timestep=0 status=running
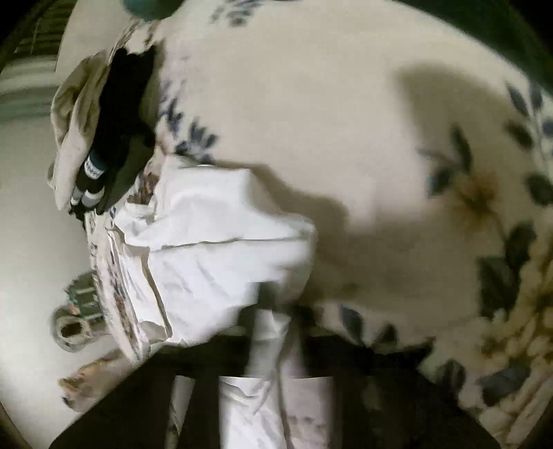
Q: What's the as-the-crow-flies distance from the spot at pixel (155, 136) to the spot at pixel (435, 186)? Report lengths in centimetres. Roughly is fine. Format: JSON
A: {"answer_cm": 27}
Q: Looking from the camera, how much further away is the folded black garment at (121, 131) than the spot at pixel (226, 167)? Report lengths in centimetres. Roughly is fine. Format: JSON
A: {"answer_cm": 7}
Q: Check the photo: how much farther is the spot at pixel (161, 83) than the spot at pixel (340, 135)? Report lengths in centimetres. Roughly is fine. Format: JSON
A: {"answer_cm": 10}
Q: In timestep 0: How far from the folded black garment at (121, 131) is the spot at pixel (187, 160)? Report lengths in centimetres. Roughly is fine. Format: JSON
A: {"answer_cm": 15}
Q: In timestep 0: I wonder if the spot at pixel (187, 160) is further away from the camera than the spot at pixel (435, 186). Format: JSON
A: {"answer": true}
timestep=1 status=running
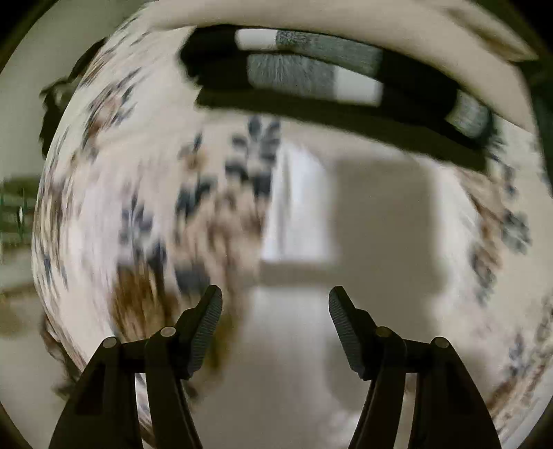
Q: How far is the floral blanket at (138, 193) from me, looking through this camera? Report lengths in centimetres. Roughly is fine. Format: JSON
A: {"answer_cm": 22}
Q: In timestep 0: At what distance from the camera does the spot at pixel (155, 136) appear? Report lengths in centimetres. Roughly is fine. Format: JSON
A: {"answer_cm": 21}
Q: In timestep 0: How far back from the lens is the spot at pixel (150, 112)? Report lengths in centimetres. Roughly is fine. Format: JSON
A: {"answer_cm": 21}
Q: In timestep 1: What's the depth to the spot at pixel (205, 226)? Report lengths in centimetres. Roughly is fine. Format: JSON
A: {"answer_cm": 20}
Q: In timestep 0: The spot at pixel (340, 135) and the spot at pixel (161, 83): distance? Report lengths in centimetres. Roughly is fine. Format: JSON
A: {"answer_cm": 24}
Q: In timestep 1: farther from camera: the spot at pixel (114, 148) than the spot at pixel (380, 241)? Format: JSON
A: {"answer": true}
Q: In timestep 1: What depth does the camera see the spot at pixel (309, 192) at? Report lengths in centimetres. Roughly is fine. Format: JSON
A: {"answer_cm": 18}
